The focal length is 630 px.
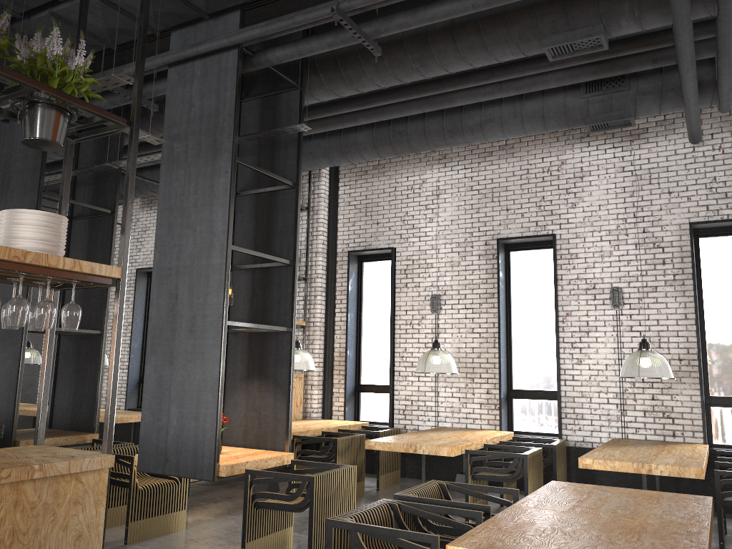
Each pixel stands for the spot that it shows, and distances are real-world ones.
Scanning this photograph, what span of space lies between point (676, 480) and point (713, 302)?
2.18 meters

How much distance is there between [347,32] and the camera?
17.2 feet

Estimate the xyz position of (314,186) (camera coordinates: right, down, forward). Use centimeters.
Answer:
(-84, -121, 1027)

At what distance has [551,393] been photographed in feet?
27.7

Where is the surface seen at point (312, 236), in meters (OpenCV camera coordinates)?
(-0.85, -0.40, 10.13)

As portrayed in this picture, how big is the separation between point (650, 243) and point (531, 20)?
384cm

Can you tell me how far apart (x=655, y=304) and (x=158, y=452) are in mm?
5972

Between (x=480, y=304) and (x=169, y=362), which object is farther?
(x=480, y=304)

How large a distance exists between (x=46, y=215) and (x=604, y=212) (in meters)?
6.90

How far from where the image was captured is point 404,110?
24.4ft

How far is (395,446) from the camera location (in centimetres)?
659

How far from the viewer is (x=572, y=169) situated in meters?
8.57

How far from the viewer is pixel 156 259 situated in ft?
18.2

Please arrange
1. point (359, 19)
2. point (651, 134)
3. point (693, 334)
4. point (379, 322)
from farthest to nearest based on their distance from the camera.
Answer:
point (379, 322) > point (651, 134) > point (693, 334) > point (359, 19)

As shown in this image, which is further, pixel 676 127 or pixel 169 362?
pixel 676 127

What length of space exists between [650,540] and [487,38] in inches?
165

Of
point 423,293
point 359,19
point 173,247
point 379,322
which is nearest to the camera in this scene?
point 173,247

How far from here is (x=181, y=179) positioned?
5.54m

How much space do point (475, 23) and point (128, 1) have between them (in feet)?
9.72

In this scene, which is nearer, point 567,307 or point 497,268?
point 567,307

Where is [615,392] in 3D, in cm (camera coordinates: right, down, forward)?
(309, 162, 787)

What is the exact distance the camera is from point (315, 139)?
863 cm

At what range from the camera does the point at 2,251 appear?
9.56 ft
